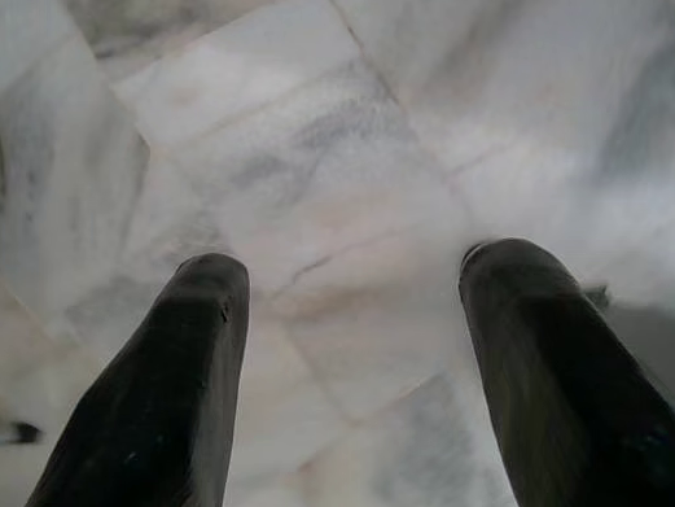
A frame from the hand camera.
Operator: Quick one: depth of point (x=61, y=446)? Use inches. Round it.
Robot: 2
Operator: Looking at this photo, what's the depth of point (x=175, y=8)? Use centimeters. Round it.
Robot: 68
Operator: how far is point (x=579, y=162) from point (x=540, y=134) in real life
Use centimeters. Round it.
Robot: 6
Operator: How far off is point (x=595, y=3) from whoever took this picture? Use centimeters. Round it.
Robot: 61
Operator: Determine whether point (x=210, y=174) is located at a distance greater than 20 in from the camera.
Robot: yes
